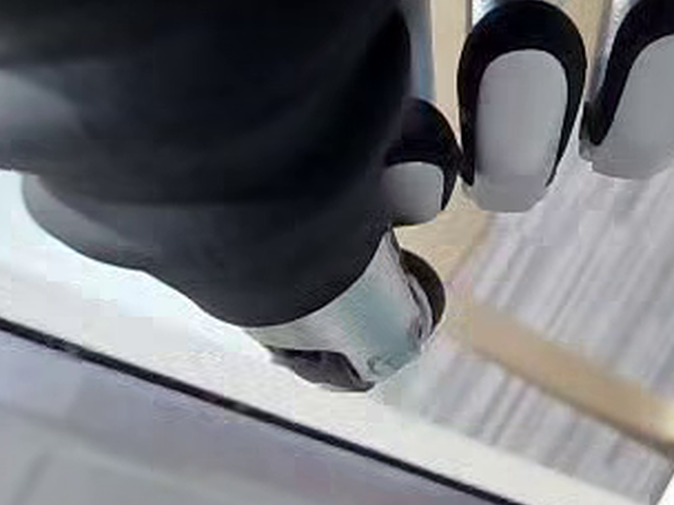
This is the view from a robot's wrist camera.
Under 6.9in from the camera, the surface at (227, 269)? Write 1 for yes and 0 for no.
1
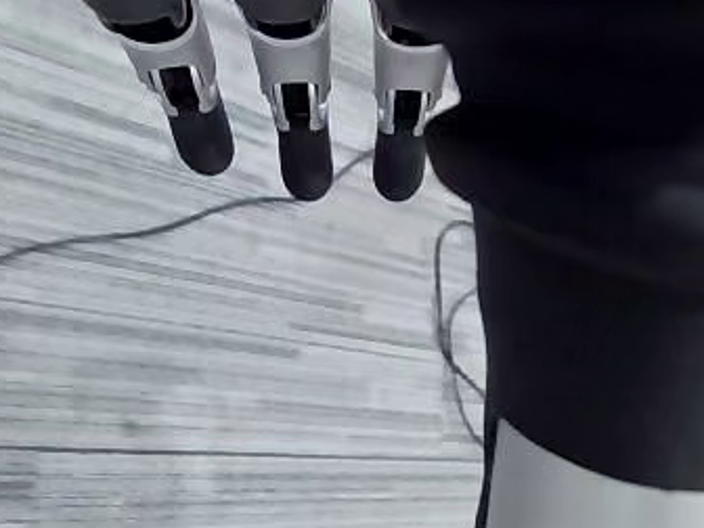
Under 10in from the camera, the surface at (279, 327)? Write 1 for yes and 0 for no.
0
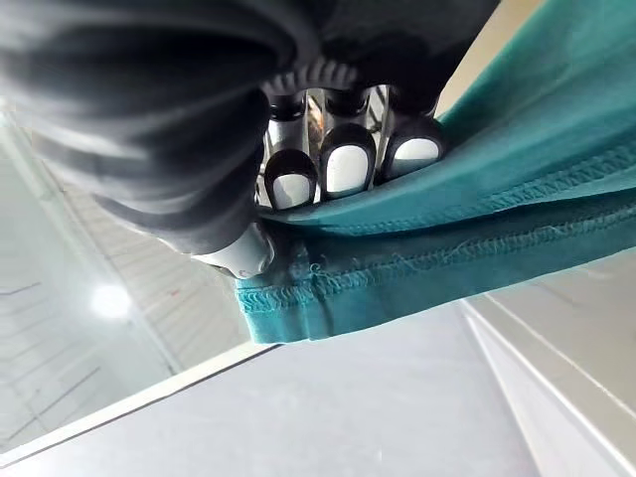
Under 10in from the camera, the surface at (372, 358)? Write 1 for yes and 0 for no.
0
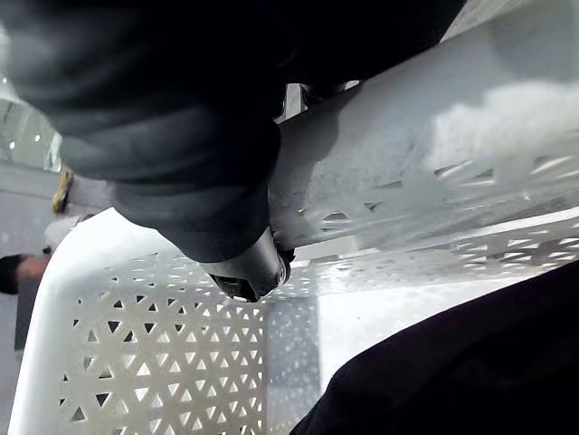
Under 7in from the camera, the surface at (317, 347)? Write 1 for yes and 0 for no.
0
